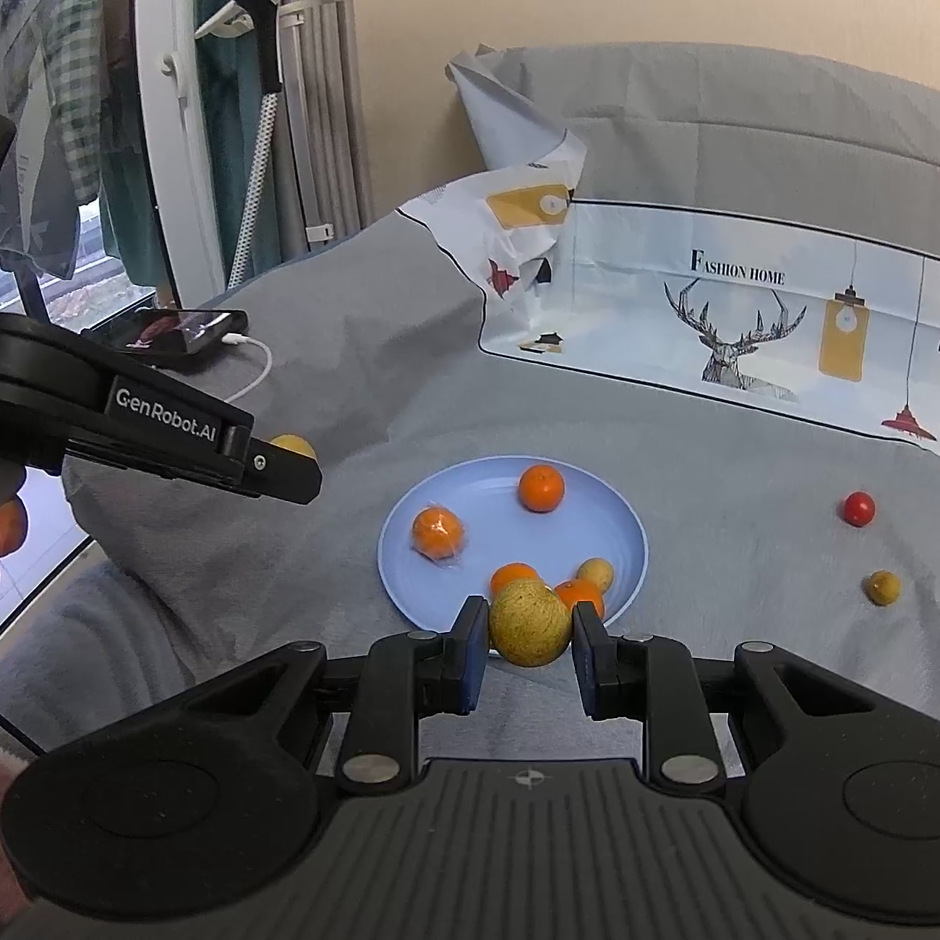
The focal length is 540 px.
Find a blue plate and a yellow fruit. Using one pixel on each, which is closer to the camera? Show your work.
Blue plate: at (594, 523), depth ≈ 43.2 cm
Yellow fruit: at (530, 627), depth ≈ 12.8 cm
Depths: 12.8 < 43.2
Closer: yellow fruit
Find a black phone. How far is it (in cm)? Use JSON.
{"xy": [181, 340], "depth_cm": 34.6}
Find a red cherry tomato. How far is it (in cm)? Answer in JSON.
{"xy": [860, 504], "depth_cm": 42.5}
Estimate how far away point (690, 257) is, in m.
0.650
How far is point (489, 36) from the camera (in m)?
0.717
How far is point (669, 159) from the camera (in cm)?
59.9
